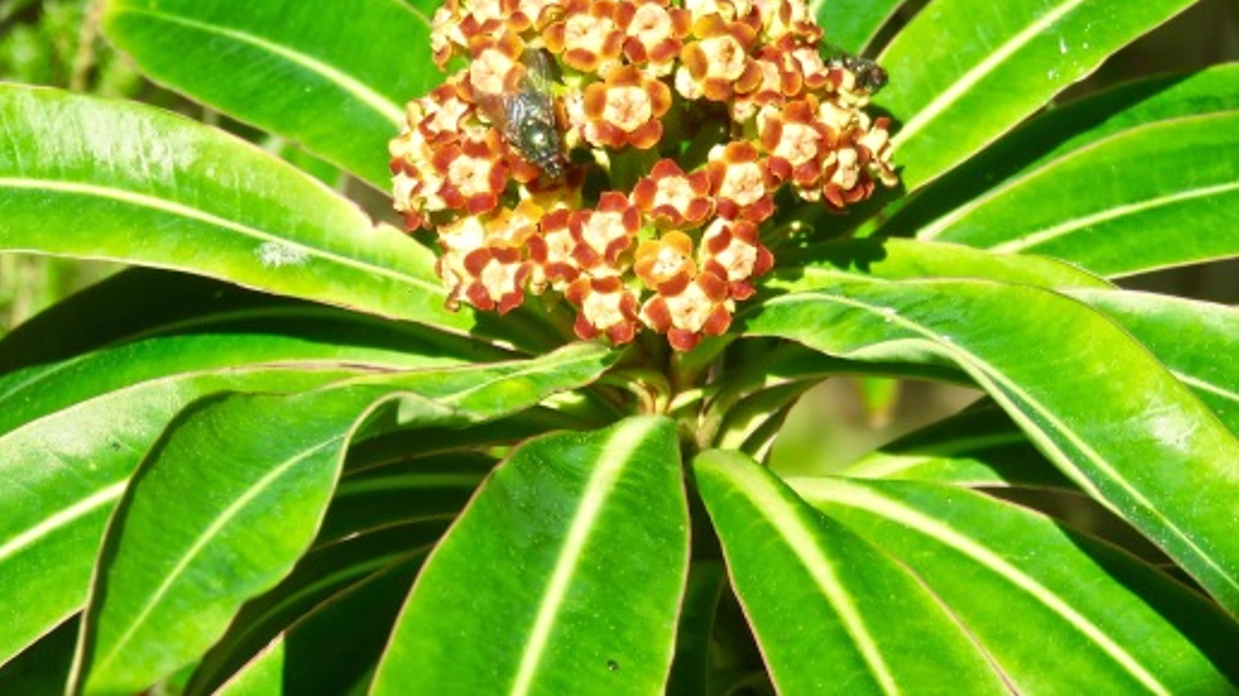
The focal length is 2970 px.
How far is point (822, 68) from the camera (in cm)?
24.5
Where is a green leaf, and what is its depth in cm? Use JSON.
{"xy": [154, 351], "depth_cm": 26.2}
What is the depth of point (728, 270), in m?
0.235
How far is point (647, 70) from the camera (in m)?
0.237
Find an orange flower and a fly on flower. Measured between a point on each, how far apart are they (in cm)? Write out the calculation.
Orange flower: at (627, 130), depth ≈ 23.6 cm
Fly on flower: at (529, 114), depth ≈ 23.5 cm
Difference across the image ≈ 0.8 cm
Depth difference = 23.6 - 23.5 = 0.1 cm
Straight-line distance = sqrt(difference across the image^2 + depth difference^2) = sqrt(0.8^2 + 0.1^2) = 0.8 cm
